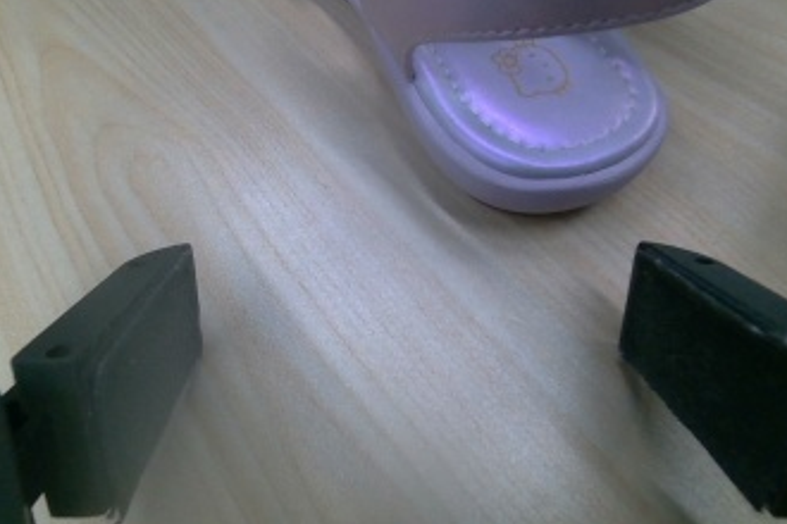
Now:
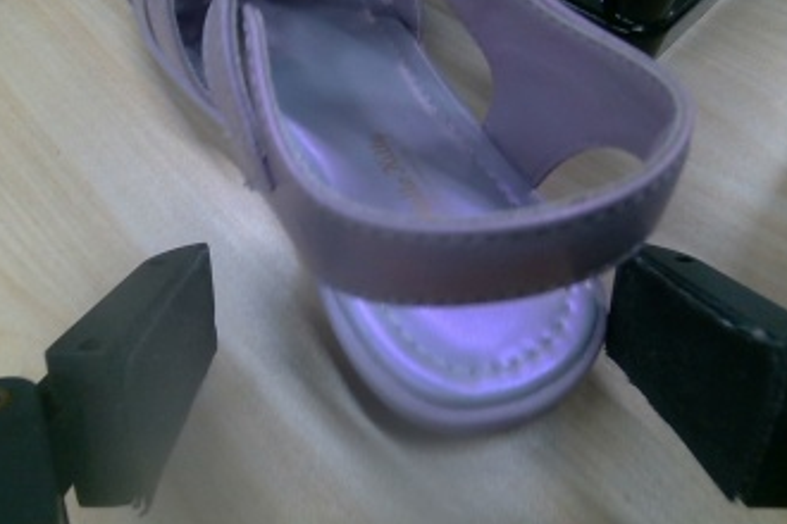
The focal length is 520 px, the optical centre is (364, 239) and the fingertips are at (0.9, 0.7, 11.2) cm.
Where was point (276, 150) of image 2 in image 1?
out of view
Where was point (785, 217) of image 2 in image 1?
out of view
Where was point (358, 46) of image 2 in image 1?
out of view
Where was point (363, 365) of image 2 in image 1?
[443, 148]
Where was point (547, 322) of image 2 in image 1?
[614, 111]
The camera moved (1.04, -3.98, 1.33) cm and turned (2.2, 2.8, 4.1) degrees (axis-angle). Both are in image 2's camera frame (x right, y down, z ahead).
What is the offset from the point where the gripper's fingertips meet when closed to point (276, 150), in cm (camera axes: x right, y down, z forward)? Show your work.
Match in image 1: out of view, so can't triangulate
Depth by eye ≈ 7.3 cm
Right of the camera = (x - centre x) * depth / focal length = (276 - 364) * 7.3 / 520 = -1.2 cm
Down from the camera = (y - centre y) * depth / focal length = (150 - 239) * 7.3 / 520 = -1.2 cm
Offset = (right, down, depth) - fingertips = (-1.2, -1.2, 7.3) - (0.9, 0.7, 11.2) = (-2.1, -1.9, -3.9) cm
Between the fingers? no
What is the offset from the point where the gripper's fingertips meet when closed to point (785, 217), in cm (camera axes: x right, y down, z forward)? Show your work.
Match in image 1: out of view, so can't triangulate
Depth by eye ≈ 12.8 cm
Right of the camera = (x - centre x) * depth / focal length = (785 - 364) * 12.8 / 520 = 10.4 cm
Down from the camera = (y - centre y) * depth / focal length = (217 - 239) * 12.8 / 520 = -0.5 cm
Offset = (right, down, depth) - fingertips = (10.4, -0.5, 12.8) - (0.9, 0.7, 11.2) = (9.5, -1.2, 1.6) cm
Between the fingers? no
